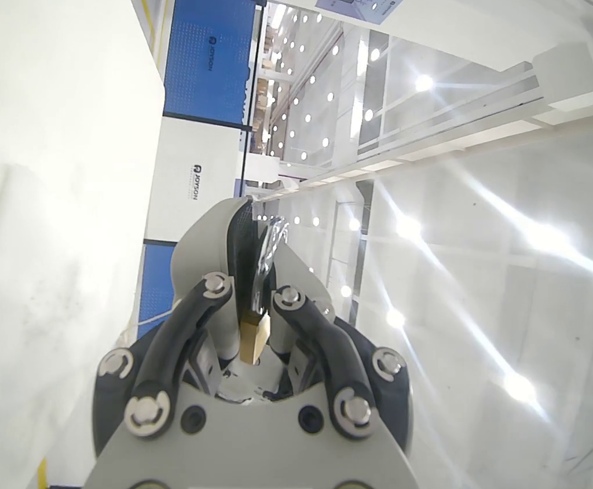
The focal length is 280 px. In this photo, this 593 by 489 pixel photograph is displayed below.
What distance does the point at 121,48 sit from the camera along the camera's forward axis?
316mm

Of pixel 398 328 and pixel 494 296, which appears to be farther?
pixel 398 328

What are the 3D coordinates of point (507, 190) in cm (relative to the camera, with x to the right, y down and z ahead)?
(405.1, -104.9, 565.9)

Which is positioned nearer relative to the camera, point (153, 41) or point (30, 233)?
point (30, 233)

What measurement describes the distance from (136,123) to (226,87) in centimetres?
298.1

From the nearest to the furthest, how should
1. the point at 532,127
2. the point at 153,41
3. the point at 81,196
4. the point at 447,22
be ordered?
the point at 81,196, the point at 153,41, the point at 447,22, the point at 532,127

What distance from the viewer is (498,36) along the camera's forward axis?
3253 millimetres

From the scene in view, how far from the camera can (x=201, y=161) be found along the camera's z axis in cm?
299.2

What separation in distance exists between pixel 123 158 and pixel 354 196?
27.503ft

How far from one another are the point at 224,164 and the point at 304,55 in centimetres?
798.5

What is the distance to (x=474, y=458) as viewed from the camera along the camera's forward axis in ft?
19.137

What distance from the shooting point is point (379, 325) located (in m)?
7.784

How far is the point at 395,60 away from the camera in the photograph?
6.851 metres

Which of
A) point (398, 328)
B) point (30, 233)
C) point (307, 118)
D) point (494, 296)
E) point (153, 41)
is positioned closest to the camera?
point (30, 233)

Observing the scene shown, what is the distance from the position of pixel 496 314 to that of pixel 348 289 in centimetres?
366.8

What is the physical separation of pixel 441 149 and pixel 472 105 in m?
1.033

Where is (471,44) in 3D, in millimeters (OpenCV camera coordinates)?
(2189, -2486, 3430)

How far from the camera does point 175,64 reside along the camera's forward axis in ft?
9.015

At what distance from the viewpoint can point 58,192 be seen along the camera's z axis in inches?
9.29

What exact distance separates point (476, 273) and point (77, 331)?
699.8 cm

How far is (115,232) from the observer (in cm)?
42.7

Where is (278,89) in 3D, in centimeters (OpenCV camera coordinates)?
(-59.7, -534.0, 919.2)

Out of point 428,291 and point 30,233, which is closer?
point 30,233
